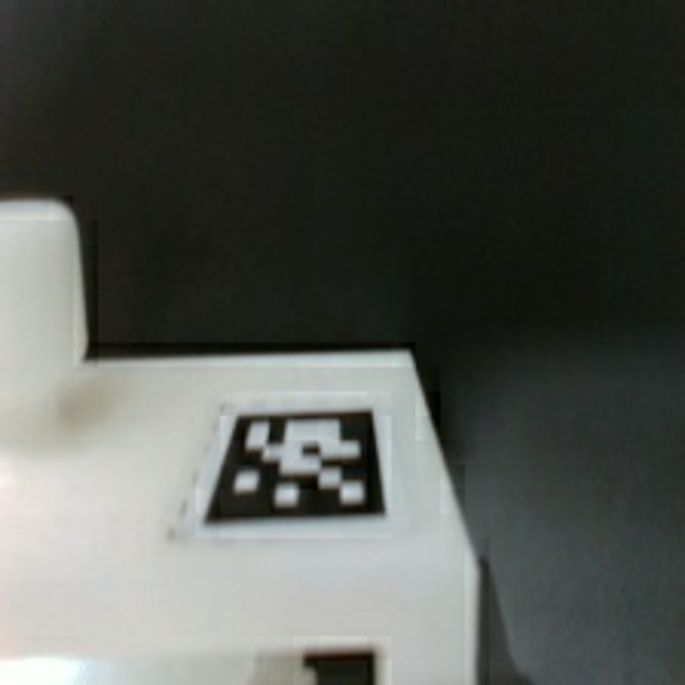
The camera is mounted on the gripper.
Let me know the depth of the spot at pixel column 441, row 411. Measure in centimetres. I'd estimate 8.9 centimetres.
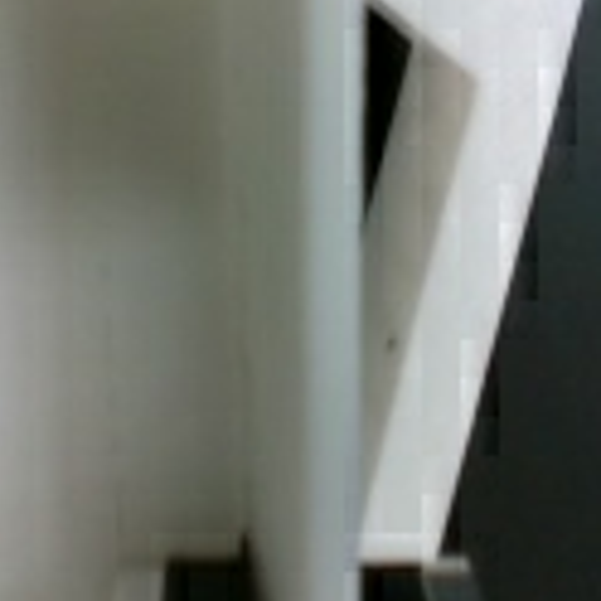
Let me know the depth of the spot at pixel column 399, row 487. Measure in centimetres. I'd estimate 18.1 centimetres.
